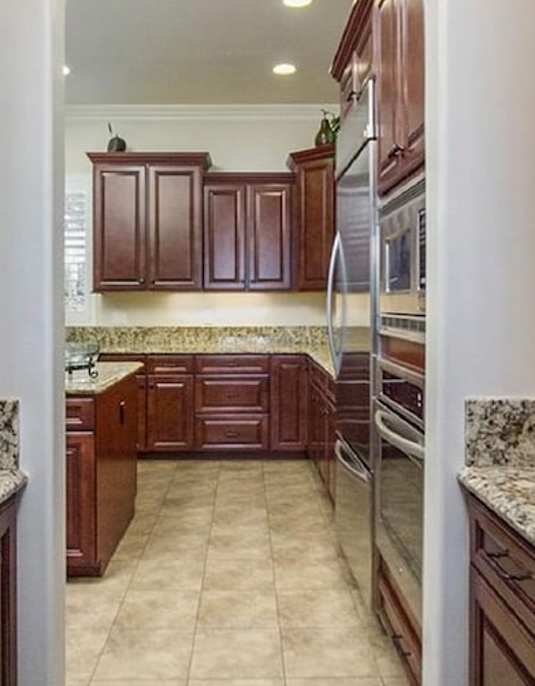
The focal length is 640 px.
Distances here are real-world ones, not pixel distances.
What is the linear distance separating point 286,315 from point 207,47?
7.96 feet

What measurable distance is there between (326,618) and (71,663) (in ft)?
3.26

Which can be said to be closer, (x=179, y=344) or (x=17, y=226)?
(x=17, y=226)

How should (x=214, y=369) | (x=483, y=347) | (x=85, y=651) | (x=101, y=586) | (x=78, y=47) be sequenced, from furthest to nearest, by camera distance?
(x=214, y=369) > (x=78, y=47) > (x=101, y=586) > (x=85, y=651) > (x=483, y=347)

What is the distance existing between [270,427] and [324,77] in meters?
2.81

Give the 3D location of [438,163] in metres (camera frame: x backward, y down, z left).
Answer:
(-1.41, -0.40, -0.38)

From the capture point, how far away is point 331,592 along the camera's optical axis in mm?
2891

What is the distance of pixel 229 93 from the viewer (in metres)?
5.31

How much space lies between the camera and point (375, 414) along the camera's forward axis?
229 cm

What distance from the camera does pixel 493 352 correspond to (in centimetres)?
143

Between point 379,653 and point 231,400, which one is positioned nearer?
point 379,653

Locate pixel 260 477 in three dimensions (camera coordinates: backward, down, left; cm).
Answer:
(-483, 99, 5)

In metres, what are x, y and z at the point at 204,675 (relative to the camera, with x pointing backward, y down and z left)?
(-2.24, 1.13, 0.22)

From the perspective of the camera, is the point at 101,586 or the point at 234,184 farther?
the point at 234,184

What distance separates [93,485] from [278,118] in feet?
13.2

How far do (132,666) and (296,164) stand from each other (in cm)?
404

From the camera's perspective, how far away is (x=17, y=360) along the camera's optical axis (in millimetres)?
1396

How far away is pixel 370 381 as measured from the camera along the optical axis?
7.88 ft

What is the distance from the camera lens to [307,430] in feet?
16.7

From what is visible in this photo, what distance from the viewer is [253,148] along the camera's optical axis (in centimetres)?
576

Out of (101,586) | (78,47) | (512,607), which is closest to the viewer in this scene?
(512,607)

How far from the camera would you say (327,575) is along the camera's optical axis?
10.1 ft

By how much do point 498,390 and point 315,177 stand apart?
408 centimetres
